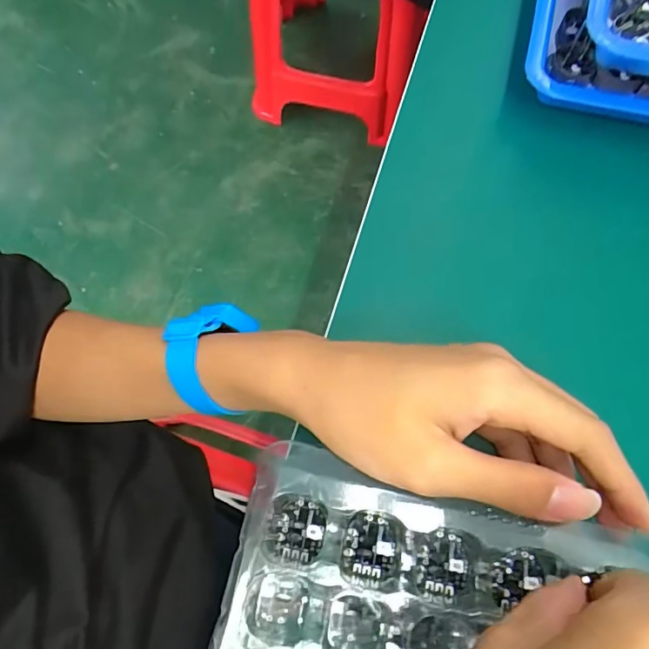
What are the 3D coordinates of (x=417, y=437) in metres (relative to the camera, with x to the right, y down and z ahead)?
(0.036, 0.044, 0.189)

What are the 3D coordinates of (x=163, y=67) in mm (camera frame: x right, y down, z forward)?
(-373, -594, 1121)

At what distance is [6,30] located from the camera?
1095mm

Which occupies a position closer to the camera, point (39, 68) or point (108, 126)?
point (108, 126)

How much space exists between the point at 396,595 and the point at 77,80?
1302 millimetres

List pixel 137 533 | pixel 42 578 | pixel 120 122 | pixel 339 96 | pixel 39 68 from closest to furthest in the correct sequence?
pixel 42 578 < pixel 137 533 < pixel 339 96 < pixel 120 122 < pixel 39 68

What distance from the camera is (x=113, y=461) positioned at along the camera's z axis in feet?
1.134

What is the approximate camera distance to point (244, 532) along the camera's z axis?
21.3 cm

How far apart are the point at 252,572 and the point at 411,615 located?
7.0 cm

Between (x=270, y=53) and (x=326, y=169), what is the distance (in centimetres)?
24.4

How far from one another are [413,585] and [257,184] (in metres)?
0.945

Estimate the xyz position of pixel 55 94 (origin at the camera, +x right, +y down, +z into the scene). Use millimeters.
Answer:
(-682, -583, 1228)

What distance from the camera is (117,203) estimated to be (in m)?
1.070

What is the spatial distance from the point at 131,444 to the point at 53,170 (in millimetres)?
1002

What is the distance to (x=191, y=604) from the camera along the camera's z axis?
1.061 ft

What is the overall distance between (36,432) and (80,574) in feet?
0.327

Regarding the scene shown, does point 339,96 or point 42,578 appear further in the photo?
point 339,96

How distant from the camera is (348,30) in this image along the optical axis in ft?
3.741

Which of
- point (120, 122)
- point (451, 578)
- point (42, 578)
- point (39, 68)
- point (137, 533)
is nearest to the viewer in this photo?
point (451, 578)

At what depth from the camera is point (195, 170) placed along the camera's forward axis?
1.102 m

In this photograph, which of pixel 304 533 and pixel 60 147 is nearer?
pixel 304 533

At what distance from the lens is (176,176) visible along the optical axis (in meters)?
1.109

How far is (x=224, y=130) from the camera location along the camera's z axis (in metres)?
1.058
